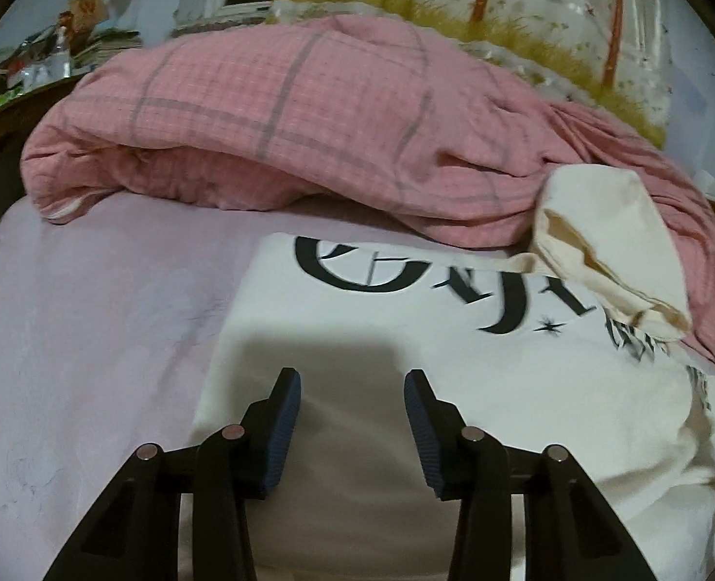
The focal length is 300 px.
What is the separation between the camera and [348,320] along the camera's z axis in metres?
0.165

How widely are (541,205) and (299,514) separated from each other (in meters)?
0.290

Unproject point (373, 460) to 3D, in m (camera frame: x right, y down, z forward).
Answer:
(0.007, 0.073, 0.114)

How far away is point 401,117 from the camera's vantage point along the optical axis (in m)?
0.218

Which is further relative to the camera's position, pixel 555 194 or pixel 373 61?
pixel 555 194

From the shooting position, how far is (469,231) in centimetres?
27.3

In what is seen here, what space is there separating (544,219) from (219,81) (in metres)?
0.296

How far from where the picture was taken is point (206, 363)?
0.133 metres

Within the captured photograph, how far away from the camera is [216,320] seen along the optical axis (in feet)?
0.503

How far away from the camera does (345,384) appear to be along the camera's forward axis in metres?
0.140

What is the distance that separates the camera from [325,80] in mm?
187

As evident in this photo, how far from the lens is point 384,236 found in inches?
10.52

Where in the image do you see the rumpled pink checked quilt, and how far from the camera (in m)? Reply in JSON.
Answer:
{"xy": [279, 111], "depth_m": 0.184}

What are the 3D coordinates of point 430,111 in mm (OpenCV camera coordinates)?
(66, -162, 229)

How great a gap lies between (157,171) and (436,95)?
0.285m

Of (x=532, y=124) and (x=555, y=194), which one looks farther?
(x=532, y=124)

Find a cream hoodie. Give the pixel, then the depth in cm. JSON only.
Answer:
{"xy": [449, 388], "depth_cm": 14.1}

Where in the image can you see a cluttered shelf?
(36, 72)

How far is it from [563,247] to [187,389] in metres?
0.317

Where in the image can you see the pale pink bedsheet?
[84,339]

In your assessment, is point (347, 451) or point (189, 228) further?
point (189, 228)
